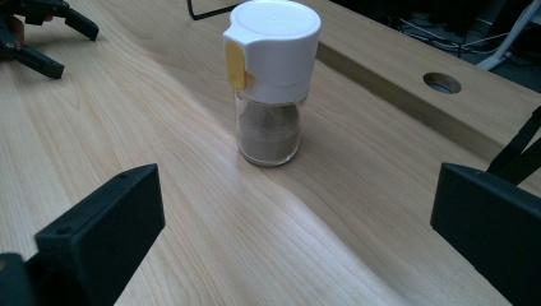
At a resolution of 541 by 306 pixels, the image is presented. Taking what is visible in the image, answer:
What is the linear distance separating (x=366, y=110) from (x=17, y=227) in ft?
1.14

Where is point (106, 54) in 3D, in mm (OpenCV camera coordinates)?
(-219, -132, 369)

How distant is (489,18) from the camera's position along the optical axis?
204.3cm

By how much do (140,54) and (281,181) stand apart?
0.27 metres

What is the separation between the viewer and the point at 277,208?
236 mm

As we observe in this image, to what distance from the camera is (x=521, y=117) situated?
35.3 centimetres

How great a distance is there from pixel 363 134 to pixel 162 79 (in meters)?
0.25

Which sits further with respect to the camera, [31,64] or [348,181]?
[31,64]

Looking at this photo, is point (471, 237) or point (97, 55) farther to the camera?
point (97, 55)

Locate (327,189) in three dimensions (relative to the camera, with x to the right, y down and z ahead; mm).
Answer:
(52, 33, 253)

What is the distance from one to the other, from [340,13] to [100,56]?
0.41 m

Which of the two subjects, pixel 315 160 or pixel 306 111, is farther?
pixel 306 111

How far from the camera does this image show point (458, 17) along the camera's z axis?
2174 millimetres

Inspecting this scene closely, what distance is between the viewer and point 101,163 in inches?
9.87

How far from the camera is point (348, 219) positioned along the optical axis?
0.23 metres

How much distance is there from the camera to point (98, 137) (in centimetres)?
27.2

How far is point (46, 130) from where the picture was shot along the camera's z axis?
275 millimetres

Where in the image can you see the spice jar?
(271,82)
